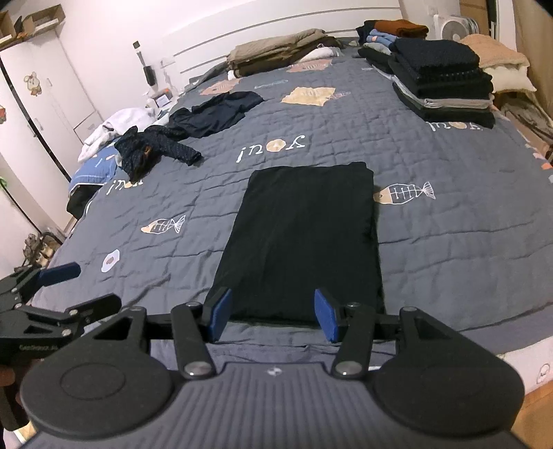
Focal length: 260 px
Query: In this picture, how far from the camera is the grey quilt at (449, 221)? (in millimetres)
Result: ~388 mm.
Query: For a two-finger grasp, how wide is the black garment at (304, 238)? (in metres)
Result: ~0.275 m.
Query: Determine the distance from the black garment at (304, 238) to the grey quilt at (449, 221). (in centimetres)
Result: ~27.1 cm.
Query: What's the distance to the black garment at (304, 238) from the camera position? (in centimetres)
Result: ~42.8 cm.
